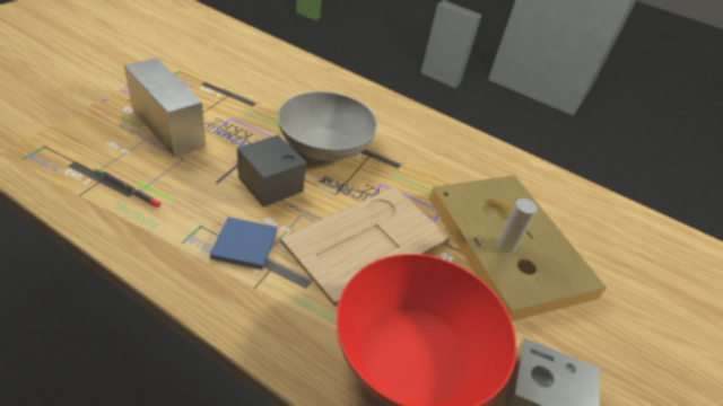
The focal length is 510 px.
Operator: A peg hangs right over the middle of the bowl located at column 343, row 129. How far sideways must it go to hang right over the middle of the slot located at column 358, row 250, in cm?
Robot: ~21.1 centimeters
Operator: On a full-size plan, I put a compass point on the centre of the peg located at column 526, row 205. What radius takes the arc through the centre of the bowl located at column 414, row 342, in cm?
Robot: ~19.1 centimeters
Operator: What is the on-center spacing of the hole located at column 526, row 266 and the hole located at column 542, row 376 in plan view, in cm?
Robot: ~14.6 centimeters
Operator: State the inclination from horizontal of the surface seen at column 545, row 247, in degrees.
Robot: ~0°
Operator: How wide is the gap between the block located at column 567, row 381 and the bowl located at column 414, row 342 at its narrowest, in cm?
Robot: ~2.0 centimeters
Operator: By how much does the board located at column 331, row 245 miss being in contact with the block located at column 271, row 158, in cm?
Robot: ~6.1 centimeters
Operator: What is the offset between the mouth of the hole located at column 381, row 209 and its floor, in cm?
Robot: ~0.3 centimeters
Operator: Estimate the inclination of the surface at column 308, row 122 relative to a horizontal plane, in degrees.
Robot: ~38°
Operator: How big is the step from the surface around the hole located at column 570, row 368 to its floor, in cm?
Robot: ~0.4 centimeters
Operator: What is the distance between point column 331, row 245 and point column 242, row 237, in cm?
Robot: ~10.5 centimeters
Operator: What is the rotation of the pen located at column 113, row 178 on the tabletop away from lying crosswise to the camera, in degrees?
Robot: ~29°
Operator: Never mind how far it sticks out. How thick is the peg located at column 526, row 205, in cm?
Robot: ~2.4 centimeters
